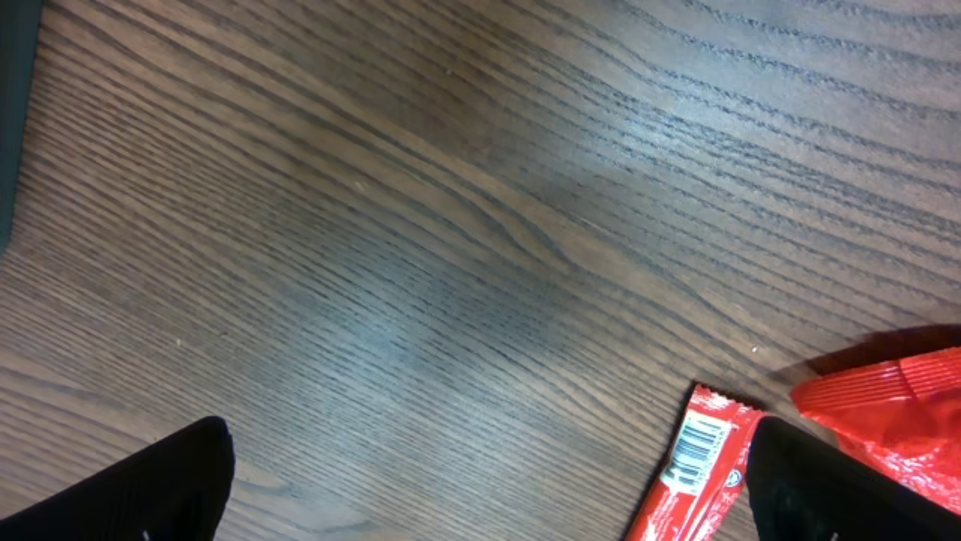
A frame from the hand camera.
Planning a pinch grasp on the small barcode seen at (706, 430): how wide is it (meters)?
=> 0.016 m
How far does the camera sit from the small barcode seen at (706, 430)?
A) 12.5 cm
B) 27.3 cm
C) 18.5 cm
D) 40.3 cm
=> C
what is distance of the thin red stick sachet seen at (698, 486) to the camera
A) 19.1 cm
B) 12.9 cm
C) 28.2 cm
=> A
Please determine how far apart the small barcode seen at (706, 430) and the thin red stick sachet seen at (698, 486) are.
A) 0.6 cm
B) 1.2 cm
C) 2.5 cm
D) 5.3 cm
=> C
